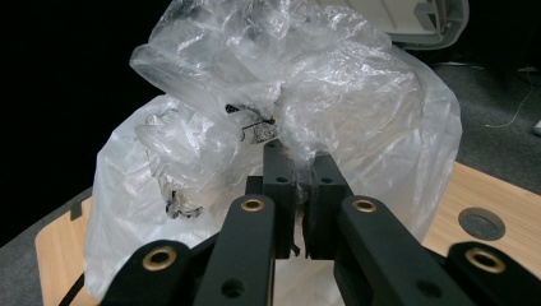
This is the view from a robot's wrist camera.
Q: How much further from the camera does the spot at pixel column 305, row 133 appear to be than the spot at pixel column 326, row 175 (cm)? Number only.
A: 2.2
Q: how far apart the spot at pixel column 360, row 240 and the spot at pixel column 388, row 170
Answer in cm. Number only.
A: 10.4
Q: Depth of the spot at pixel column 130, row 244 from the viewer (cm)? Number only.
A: 14.9
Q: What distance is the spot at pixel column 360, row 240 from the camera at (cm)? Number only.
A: 6.2
